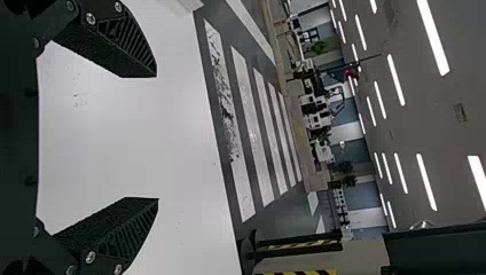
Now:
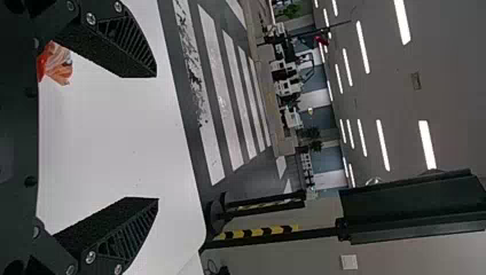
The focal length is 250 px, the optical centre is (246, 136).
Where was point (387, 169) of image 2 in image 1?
[434, 207]
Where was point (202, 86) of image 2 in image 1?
[233, 121]
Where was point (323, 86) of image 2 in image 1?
[355, 119]
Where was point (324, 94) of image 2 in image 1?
[356, 127]
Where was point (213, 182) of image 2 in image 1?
[244, 219]
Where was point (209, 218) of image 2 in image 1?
[240, 257]
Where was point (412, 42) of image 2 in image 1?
[451, 73]
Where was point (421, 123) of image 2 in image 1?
[471, 158]
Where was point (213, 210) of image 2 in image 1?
[243, 248]
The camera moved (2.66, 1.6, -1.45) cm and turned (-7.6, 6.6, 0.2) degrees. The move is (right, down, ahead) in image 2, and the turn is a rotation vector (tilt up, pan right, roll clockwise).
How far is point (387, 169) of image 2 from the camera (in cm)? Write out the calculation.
In image 1: (434, 207)
Lens distortion: small
With the camera's turn undone = (434, 207) rotated by (7.6, -6.6, -0.2) degrees = (388, 168)
Parallax in x = 388 - 387 = 1 px, too small to triangulate
Depth ≈ 591.6 cm
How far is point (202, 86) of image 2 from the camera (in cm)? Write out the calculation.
In image 1: (233, 121)
Lens distortion: small
With the camera's turn undone = (233, 121) rotated by (7.6, -6.6, -0.2) degrees = (203, 87)
Parallax in x = 203 - 202 = 1 px, too small to triangulate
Depth ≈ 284.1 cm
